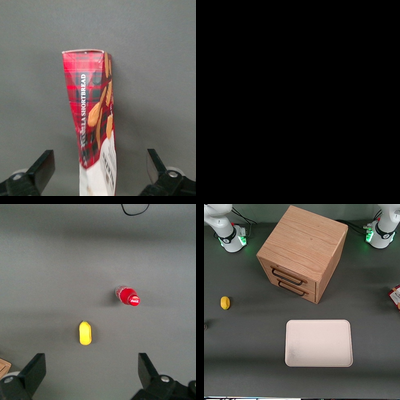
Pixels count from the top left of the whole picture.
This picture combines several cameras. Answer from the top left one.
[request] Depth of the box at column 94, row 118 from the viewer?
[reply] 16.1 cm
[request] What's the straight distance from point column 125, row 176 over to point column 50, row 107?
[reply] 18.8 cm
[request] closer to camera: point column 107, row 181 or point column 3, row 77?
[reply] Point column 107, row 181
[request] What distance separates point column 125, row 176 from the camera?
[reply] 29.1 cm
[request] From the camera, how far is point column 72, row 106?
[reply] 15.5 cm
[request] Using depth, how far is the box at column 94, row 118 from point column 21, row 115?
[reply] 18.3 cm
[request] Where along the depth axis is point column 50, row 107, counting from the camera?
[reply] 27.9 cm
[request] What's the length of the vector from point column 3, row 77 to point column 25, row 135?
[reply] 10.9 cm
